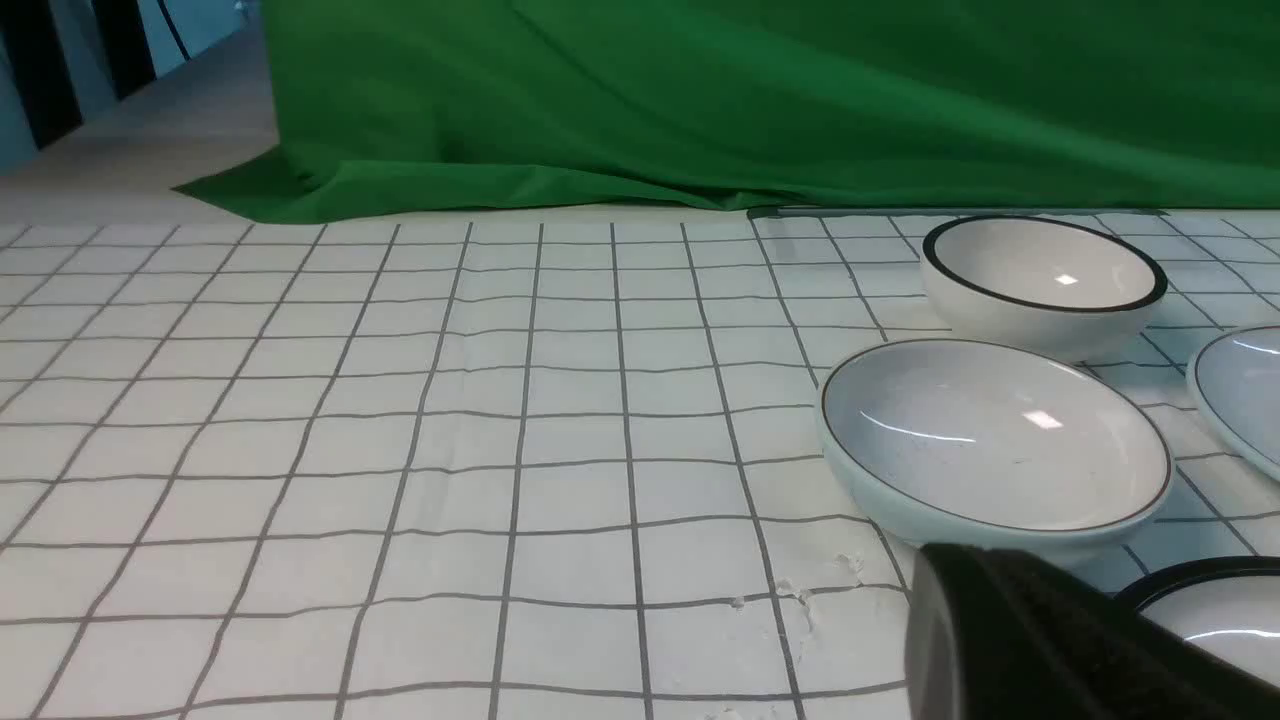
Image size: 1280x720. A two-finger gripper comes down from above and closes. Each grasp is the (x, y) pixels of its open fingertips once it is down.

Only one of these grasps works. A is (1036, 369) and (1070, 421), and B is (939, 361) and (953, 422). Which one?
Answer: B

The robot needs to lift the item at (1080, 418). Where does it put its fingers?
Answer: [[794, 423], [872, 444]]

